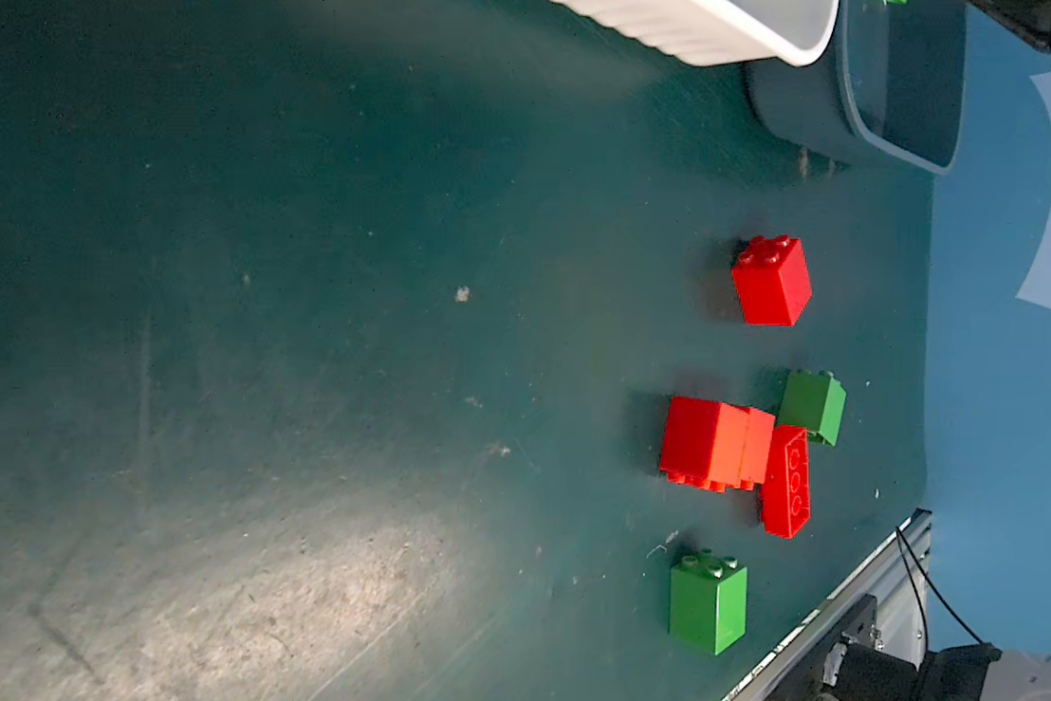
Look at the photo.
If this photo were mirrored left to right, would the green brick seen at (707, 579) end up on the left half?
Answer:
Yes
Is the pixel column number of the green brick seen at (707, 579) higher than that of the image's centre column?
Answer:
Yes
